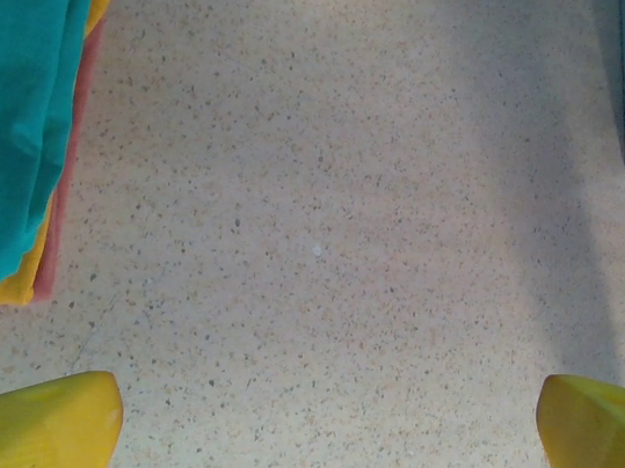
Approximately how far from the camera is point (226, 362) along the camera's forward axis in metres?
0.29

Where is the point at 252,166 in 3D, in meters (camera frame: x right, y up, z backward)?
(-0.042, 0.048, -0.320)

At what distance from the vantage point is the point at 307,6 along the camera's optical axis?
362 millimetres

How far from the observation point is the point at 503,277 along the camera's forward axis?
423mm

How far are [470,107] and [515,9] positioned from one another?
0.16 metres

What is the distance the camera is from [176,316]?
0.28 m

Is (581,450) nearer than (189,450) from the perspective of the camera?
Yes

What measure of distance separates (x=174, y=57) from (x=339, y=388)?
25.8cm

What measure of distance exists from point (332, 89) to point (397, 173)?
8.7 cm

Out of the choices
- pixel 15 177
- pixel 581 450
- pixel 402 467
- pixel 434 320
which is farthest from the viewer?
pixel 434 320

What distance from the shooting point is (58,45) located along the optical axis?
19.6 cm

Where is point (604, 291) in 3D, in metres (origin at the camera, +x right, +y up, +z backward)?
(0.328, -0.064, -0.496)

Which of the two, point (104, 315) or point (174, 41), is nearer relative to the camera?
point (104, 315)

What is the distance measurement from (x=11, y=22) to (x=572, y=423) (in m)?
0.23

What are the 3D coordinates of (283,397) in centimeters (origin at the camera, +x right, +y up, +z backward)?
(-2.0, -11.1, -30.6)

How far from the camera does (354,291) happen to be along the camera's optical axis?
0.34 m

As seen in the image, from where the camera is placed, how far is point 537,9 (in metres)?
0.52

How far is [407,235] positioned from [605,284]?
28.6 centimetres

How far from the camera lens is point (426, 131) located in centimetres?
40.3

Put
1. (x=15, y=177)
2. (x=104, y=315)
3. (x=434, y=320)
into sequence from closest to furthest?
(x=15, y=177)
(x=104, y=315)
(x=434, y=320)

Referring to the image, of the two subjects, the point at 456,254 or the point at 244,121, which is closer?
the point at 244,121

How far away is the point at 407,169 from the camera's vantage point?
386mm

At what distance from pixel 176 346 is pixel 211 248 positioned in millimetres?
65
